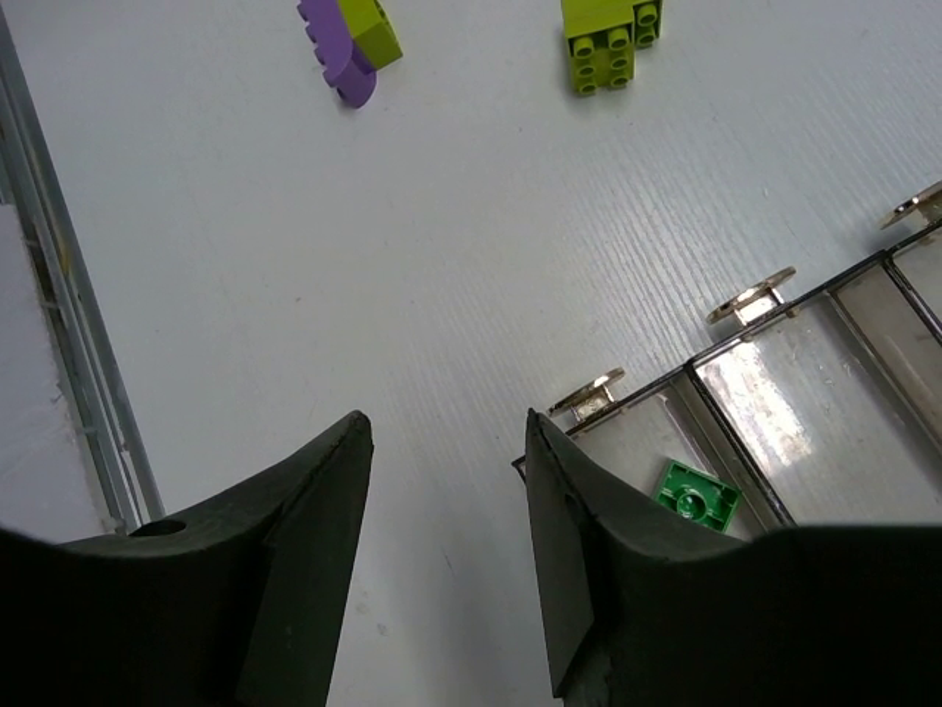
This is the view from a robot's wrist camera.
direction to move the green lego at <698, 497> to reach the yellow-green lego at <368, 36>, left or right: left
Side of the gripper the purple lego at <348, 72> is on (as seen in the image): left
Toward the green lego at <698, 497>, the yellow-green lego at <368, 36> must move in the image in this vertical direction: down.
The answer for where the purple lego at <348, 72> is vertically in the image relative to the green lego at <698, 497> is up.
